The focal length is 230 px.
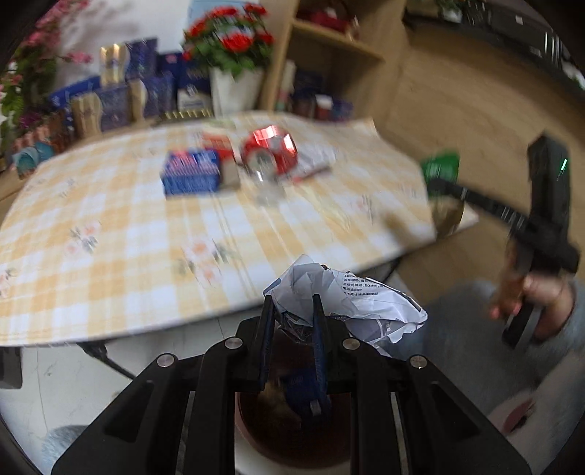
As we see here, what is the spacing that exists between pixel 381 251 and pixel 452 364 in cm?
21.4

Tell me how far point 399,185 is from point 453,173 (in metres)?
0.33

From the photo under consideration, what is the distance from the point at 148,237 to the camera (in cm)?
23.4

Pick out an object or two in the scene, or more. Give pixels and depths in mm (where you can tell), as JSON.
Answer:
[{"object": "round dark-red trash bin", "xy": [256, 435]}, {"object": "crumpled white printed paper", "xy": [340, 303], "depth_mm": 131}]

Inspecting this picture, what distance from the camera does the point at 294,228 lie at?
0.975 ft

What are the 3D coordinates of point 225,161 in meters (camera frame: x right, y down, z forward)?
(-0.112, -0.139, 0.358)

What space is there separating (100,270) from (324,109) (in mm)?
845

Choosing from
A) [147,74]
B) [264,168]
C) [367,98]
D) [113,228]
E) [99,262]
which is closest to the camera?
[99,262]

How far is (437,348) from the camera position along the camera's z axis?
0.947 feet

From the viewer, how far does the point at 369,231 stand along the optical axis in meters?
0.33

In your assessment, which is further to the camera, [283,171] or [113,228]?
[283,171]

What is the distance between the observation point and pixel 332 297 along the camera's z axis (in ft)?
0.43

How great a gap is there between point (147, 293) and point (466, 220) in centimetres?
69.0

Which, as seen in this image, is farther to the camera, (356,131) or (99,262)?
(356,131)

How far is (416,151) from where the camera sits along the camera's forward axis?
28.93 inches

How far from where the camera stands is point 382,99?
731mm

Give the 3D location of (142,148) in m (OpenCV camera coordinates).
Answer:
(-0.329, -0.209, 0.388)

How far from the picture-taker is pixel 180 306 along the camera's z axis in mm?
188
